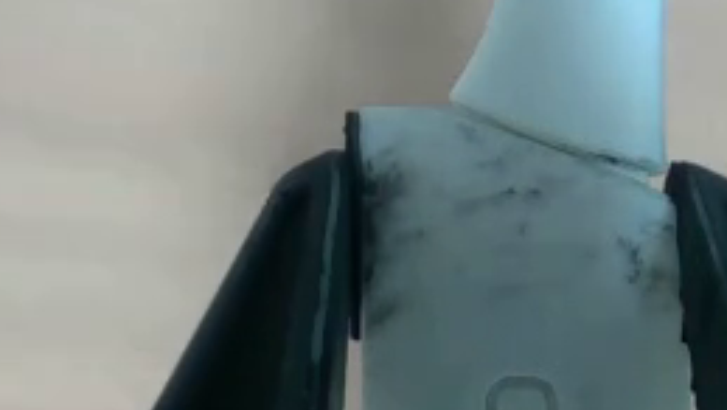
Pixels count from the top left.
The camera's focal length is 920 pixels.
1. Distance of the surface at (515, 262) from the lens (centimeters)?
11.8cm
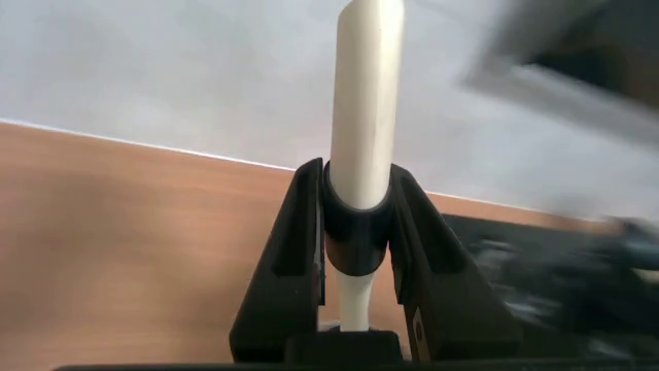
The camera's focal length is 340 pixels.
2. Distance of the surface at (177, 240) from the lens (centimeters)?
51.8cm
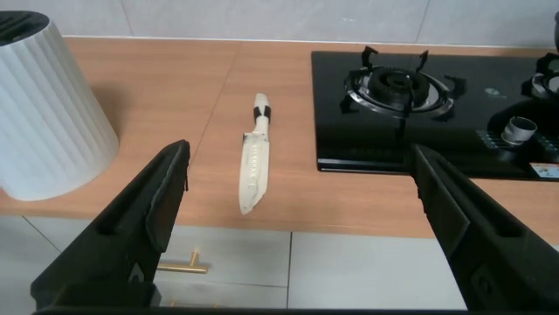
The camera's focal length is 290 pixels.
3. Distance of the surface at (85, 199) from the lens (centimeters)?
38.5cm
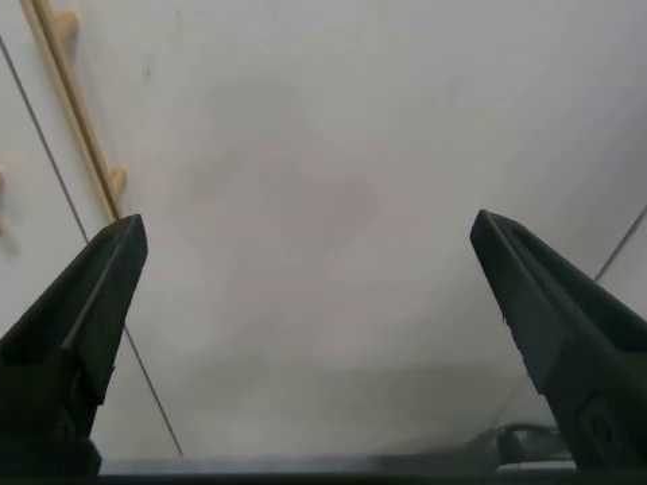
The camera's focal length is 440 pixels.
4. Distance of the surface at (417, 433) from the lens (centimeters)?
58.7cm
